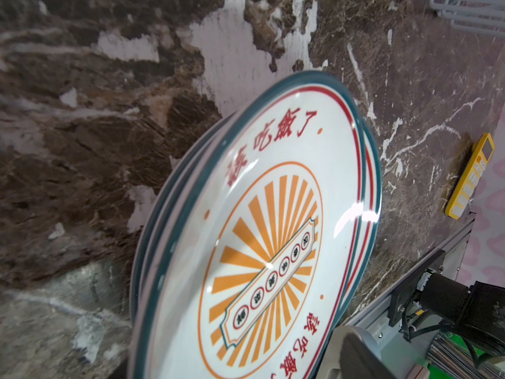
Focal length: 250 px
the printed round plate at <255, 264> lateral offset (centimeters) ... right: 0.5
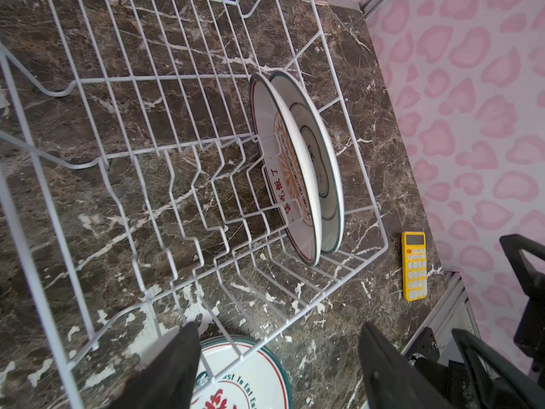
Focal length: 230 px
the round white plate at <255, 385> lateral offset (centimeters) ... left: 2.6
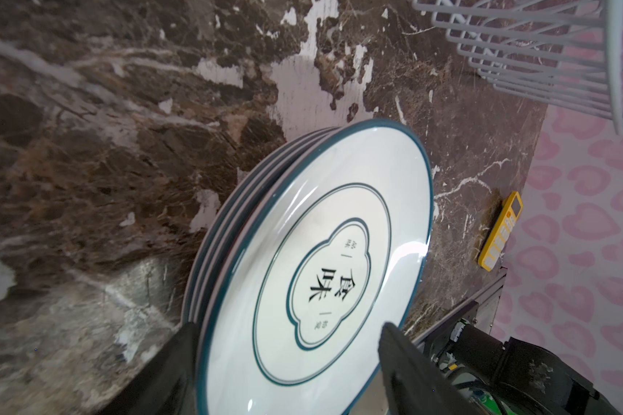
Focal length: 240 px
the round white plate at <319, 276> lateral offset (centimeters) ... right: 2.2
